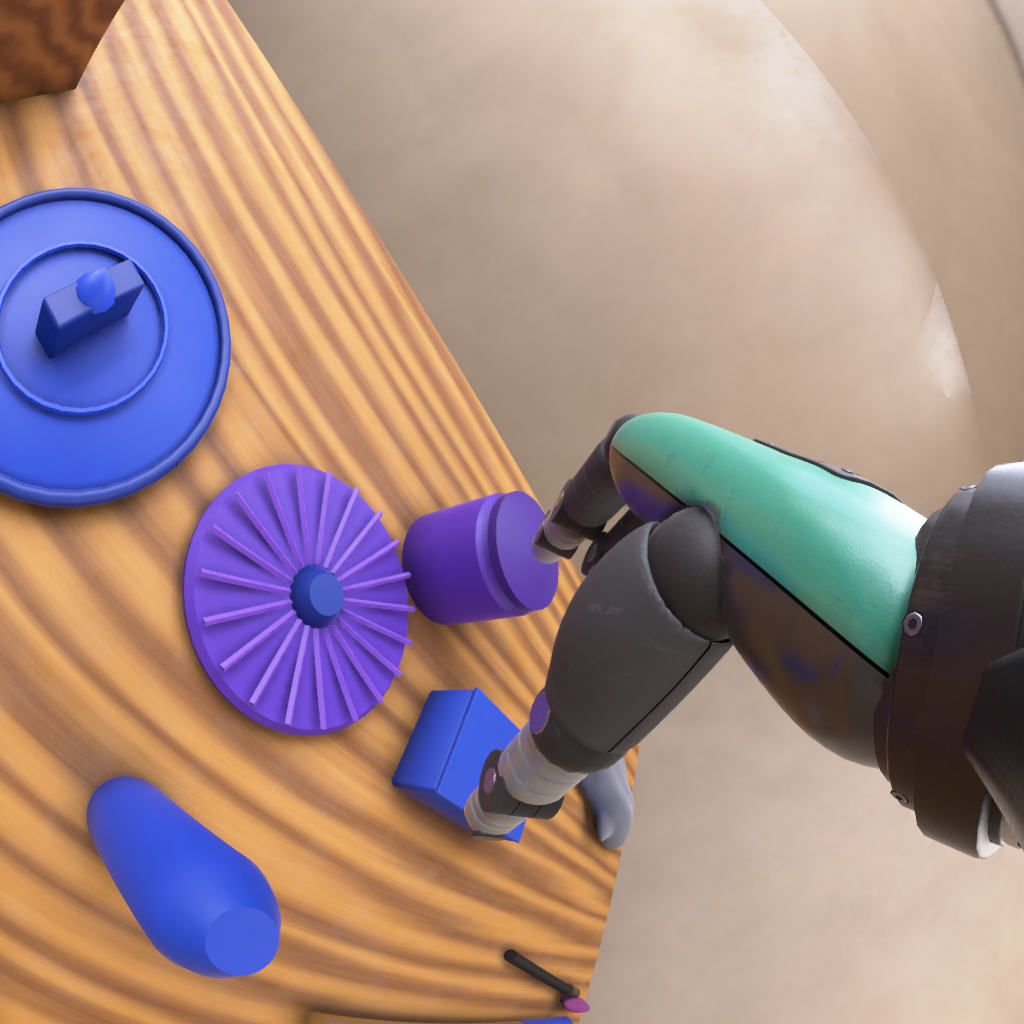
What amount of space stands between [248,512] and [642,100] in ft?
3.92

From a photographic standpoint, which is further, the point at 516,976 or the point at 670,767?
the point at 670,767

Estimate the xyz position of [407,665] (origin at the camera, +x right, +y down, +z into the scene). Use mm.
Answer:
(-110, 161, 475)

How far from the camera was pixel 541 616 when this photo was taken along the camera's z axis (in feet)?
2.43

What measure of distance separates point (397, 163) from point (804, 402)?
1321 mm

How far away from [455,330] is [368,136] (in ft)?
2.14

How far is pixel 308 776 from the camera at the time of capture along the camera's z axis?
33.7cm

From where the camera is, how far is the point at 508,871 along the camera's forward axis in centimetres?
50.9

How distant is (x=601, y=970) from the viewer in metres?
1.01

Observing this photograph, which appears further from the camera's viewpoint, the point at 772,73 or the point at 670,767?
the point at 670,767

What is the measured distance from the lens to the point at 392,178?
42.00 inches

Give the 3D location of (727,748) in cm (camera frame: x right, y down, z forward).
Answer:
(79.8, 87.6, 149.1)

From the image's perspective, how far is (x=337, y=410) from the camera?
1.549 feet

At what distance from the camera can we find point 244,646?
304mm

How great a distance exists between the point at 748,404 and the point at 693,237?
1.624 feet

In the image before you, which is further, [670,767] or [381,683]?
[670,767]

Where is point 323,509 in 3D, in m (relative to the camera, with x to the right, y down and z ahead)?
(-0.168, -0.002, 0.402)

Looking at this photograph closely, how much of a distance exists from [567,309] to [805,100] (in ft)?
2.86

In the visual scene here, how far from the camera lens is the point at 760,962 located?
81.2 cm

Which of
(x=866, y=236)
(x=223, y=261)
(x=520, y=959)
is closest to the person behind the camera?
(x=223, y=261)

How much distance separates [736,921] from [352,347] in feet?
5.77

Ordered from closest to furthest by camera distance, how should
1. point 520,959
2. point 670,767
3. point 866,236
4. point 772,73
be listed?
point 520,959 < point 772,73 < point 866,236 < point 670,767

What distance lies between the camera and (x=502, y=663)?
0.62 meters
